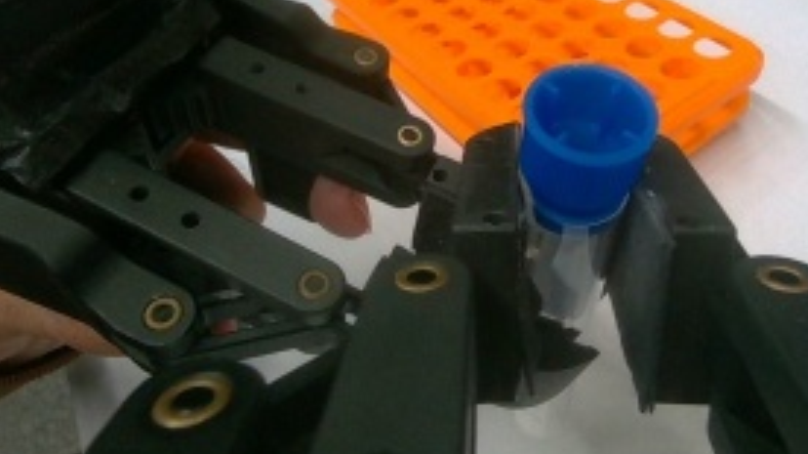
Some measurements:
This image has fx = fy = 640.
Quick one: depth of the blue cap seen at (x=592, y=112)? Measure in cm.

approx. 9.1 centimetres

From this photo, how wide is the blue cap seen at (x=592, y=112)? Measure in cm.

approx. 1.6 centimetres

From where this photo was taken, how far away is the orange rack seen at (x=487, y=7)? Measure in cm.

approx. 34.4 centimetres

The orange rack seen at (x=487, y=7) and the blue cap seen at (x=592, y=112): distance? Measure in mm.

approx. 263 millimetres

